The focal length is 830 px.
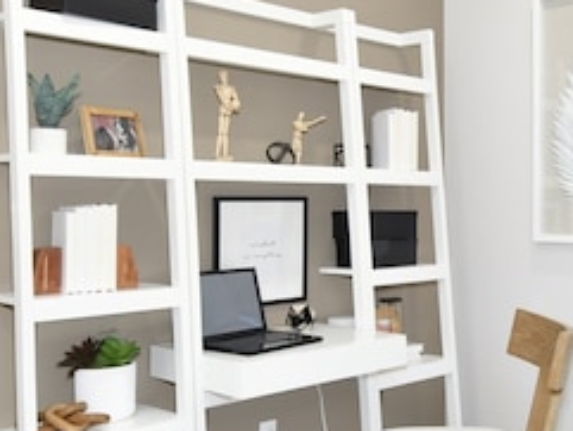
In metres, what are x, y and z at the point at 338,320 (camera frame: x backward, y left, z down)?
(-3.22, -0.21, 0.41)

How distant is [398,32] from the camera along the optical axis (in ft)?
11.8

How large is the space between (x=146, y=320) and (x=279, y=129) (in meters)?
0.85

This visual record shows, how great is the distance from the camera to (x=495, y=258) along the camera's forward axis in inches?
139

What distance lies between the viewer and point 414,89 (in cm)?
321

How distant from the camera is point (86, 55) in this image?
2697 mm

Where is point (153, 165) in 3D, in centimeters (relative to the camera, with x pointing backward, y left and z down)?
(-248, 37, -14)

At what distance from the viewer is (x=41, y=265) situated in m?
2.42

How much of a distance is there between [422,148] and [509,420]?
1.25 meters

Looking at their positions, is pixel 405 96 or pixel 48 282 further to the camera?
pixel 405 96

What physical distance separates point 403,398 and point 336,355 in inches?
40.0

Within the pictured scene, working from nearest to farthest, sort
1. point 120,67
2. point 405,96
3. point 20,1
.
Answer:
1. point 20,1
2. point 120,67
3. point 405,96

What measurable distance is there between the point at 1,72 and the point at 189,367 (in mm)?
998

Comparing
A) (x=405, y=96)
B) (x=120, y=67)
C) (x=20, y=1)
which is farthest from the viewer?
(x=405, y=96)

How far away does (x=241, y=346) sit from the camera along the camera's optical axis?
2677 millimetres

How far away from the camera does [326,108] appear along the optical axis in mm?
3313

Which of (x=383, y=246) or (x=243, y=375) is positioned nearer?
(x=243, y=375)

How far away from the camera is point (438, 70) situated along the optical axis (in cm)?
374

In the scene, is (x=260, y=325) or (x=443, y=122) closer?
(x=260, y=325)

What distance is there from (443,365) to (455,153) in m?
1.02

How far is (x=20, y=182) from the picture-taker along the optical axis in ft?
7.36

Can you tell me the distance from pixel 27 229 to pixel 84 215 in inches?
7.4

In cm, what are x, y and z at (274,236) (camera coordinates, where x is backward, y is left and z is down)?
(-314, 3, 8)
